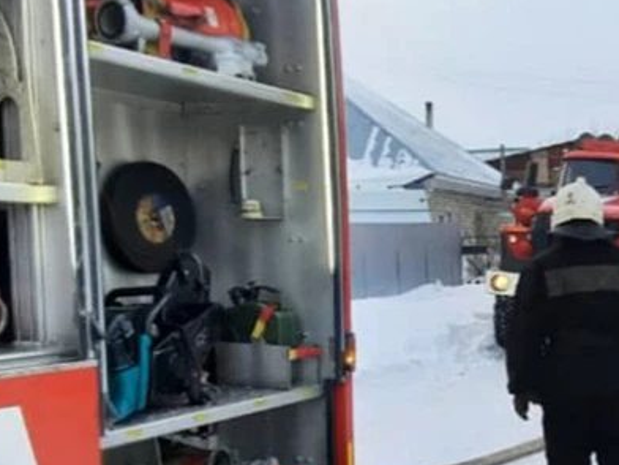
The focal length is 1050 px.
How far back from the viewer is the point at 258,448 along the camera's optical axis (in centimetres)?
397

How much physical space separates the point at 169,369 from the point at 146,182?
3.13 ft

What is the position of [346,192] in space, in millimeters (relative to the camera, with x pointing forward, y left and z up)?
(3908, -134, 145)

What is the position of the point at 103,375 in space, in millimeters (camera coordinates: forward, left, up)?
(2539, 506, -350)

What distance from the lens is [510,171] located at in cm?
4878

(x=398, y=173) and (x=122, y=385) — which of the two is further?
(x=398, y=173)

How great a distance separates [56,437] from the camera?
2335mm

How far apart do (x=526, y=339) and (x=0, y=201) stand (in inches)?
137

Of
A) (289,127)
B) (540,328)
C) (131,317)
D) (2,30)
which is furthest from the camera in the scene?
(540,328)

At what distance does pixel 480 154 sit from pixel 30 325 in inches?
2220

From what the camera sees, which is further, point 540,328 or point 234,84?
point 540,328

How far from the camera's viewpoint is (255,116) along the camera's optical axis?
3898 millimetres

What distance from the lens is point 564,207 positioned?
5.32 metres

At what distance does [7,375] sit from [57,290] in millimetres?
359

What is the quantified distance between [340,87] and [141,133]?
0.81 metres

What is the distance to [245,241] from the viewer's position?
4073mm

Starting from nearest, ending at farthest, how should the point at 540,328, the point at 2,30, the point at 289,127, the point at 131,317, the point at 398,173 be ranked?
the point at 2,30, the point at 131,317, the point at 289,127, the point at 540,328, the point at 398,173

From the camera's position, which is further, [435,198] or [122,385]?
[435,198]

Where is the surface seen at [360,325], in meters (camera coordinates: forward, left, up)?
(16.49, -0.80, -1.46)

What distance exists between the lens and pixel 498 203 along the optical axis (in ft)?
135

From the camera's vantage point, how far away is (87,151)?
8.52 feet

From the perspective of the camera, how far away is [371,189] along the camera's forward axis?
31704 millimetres

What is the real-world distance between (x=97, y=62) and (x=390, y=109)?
119 ft
